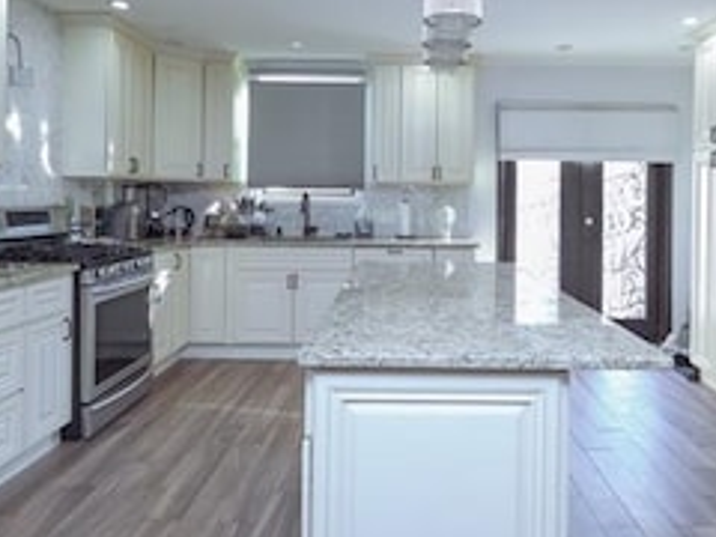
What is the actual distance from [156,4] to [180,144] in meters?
1.44

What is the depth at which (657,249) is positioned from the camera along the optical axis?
5.86 m

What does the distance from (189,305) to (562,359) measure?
168 inches

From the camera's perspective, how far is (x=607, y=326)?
1939 millimetres

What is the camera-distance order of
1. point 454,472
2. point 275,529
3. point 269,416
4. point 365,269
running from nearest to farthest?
point 454,472, point 275,529, point 365,269, point 269,416

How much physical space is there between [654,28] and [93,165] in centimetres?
368

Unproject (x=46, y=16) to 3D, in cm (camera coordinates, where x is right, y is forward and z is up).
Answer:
(-188, 454, 156)

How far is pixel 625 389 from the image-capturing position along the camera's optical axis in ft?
15.0

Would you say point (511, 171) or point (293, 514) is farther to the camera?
point (511, 171)

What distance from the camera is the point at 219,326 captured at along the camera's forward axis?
5.61 m

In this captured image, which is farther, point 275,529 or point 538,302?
point 275,529

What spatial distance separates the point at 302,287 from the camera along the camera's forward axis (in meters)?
5.53

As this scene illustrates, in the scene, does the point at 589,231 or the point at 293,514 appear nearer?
the point at 293,514

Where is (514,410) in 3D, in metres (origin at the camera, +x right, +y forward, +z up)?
(0.37, 1.72, -0.32)

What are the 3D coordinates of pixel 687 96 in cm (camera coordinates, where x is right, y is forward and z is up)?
(267, 568, 139)

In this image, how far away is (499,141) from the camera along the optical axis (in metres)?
5.82

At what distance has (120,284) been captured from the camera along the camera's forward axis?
4062 millimetres

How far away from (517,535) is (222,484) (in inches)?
70.4

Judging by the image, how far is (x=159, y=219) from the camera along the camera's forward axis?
596 centimetres

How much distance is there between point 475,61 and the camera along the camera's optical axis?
18.5 ft

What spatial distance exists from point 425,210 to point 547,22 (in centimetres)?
201

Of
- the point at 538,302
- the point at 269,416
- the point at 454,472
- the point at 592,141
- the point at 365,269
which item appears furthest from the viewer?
the point at 592,141

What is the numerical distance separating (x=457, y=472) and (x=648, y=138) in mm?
4738
